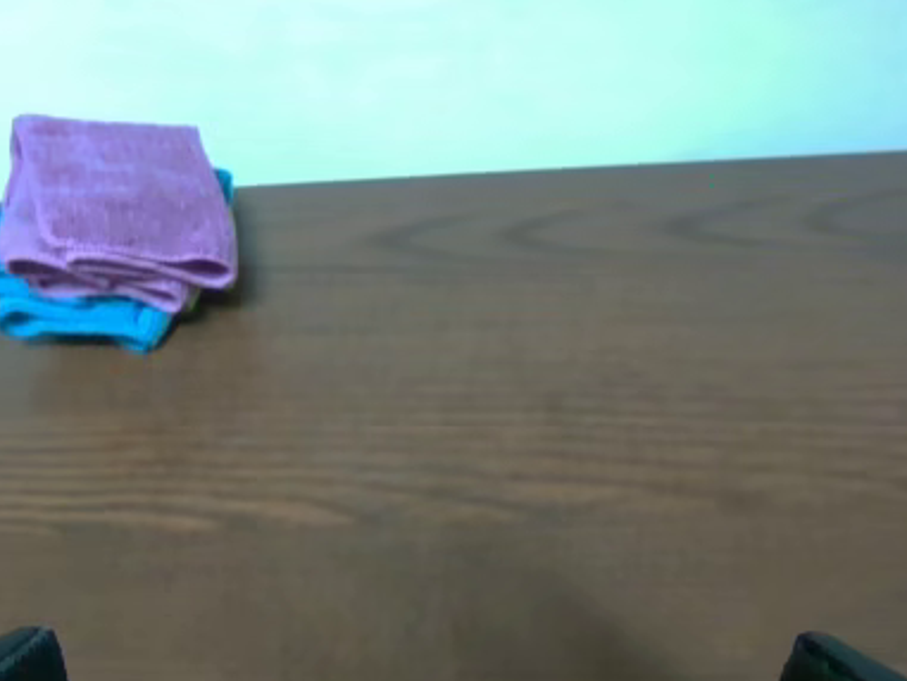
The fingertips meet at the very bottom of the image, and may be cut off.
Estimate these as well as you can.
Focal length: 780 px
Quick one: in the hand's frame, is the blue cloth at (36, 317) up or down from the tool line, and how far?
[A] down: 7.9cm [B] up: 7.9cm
[A] down: 7.9cm
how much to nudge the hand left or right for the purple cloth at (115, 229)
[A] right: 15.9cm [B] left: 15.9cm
[B] left: 15.9cm
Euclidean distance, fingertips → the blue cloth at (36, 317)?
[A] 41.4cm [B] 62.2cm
[A] 41.4cm
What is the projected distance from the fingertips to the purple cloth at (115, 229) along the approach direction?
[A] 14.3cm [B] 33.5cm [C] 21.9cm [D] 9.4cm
[B] 33.5cm
